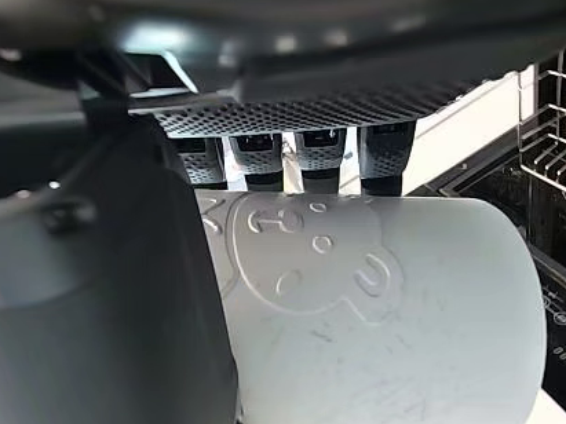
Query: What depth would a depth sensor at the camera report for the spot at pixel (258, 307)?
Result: approx. 3.2 inches
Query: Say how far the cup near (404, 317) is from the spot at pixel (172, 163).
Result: approx. 2.2 inches
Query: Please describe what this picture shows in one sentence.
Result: A black robotic hand with textured fingers holds a white cup embossed with a cartoon animal face, with a wire rack visible at the right.
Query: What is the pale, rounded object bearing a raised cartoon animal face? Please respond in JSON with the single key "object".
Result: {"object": "cup"}
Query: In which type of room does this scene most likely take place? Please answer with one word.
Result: Kitchen
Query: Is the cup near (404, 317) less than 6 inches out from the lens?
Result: yes
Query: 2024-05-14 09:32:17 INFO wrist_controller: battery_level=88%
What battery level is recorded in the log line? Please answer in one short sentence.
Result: The recorded battery level is 88%.
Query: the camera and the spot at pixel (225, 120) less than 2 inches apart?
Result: no
